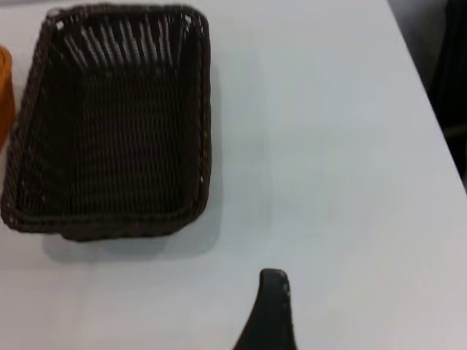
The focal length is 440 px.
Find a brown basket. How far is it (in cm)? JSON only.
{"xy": [109, 152], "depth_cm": 56.1}
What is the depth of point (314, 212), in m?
0.51
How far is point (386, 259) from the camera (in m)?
0.48
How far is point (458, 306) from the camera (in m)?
0.46
